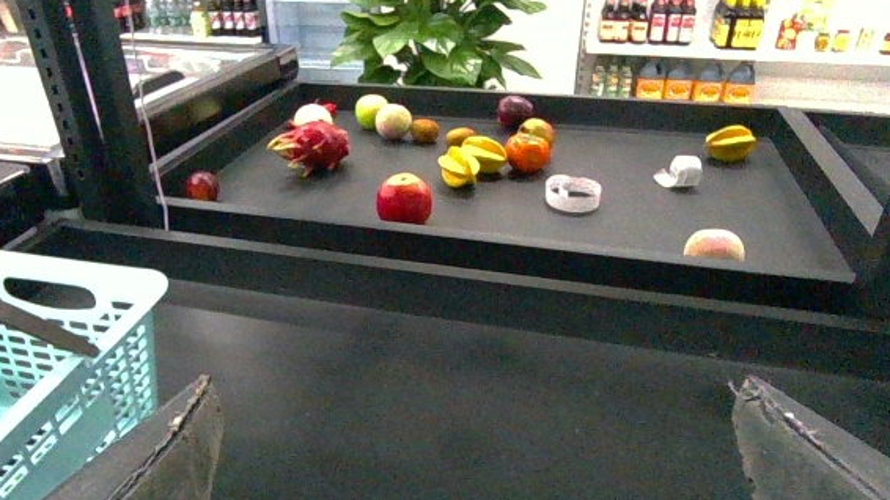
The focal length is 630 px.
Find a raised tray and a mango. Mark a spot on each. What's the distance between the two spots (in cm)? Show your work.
Raised tray: pixel (615, 220), depth ≈ 105.5 cm
Mango: pixel (728, 143), depth ≈ 123.7 cm
Gap across the image ≈ 32.9 cm
Depth gap = 123.7 - 105.5 = 18.2 cm
Distance = √(gap across the image² + depth gap²) = √(32.9² + 18.2²) = 37.6 cm
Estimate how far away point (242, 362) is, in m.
0.751
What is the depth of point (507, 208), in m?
1.099
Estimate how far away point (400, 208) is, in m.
1.019
